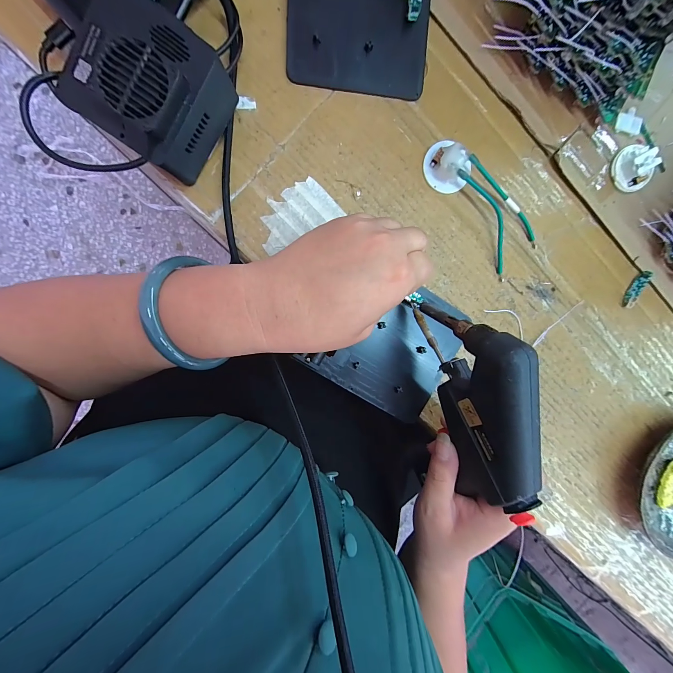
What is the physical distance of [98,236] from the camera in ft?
2.891

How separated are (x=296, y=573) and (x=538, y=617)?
1.005 m

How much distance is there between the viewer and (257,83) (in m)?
0.224

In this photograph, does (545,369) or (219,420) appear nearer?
(219,420)

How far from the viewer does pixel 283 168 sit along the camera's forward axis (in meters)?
0.232

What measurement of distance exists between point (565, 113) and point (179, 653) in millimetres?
436

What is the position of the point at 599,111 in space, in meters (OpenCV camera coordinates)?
(0.226, -0.193, 0.246)

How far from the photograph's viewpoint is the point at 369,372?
0.256 meters

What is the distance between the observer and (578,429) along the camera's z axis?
292mm

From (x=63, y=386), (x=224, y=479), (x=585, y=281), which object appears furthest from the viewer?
(x=585, y=281)

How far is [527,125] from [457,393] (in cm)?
24.8

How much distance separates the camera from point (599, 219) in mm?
270

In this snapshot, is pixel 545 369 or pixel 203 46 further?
pixel 545 369

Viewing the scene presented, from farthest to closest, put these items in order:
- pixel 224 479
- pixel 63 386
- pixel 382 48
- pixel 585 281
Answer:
pixel 585 281, pixel 382 48, pixel 63 386, pixel 224 479

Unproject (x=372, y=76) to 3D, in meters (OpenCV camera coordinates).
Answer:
(0.029, -0.210, 0.232)

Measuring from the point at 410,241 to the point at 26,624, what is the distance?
0.221 metres

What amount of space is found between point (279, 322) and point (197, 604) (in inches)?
5.03

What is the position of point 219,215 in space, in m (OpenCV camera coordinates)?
(-0.094, -0.096, 0.229)

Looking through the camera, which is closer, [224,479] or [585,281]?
[224,479]

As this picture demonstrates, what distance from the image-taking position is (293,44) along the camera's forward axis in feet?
0.727

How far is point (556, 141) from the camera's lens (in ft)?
0.840

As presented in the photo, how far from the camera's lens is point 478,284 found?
0.266 metres

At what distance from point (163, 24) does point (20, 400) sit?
22.0 centimetres
